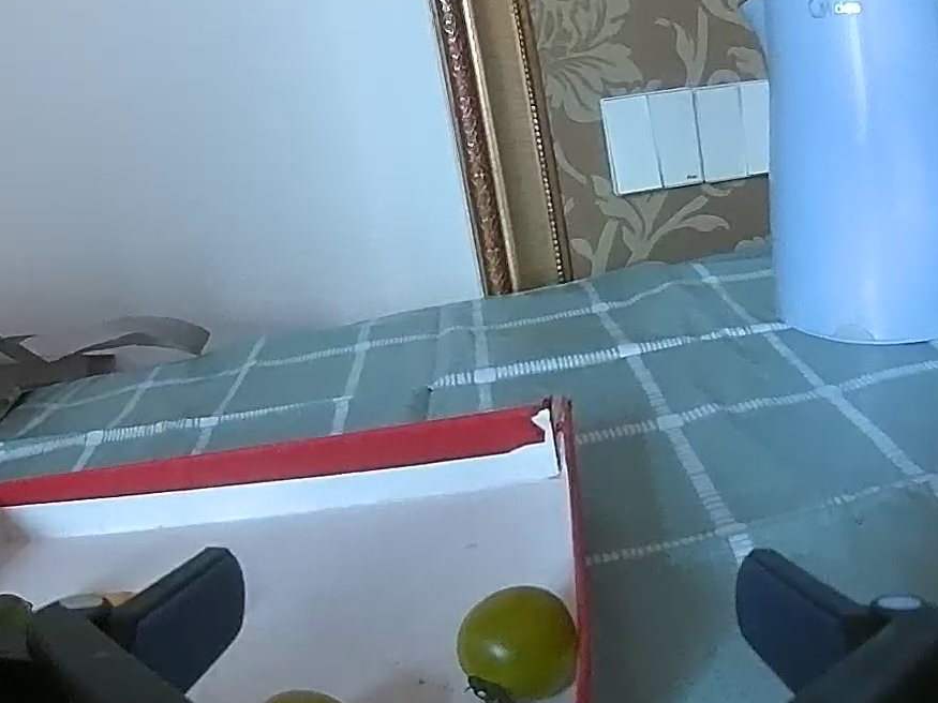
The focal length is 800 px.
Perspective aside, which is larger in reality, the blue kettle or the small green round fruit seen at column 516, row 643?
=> the blue kettle
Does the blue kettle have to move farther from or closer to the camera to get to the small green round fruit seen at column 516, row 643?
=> closer
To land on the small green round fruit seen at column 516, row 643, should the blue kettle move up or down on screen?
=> down
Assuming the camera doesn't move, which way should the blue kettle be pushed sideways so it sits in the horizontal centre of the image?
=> left
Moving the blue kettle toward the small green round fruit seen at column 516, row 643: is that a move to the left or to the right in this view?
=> left
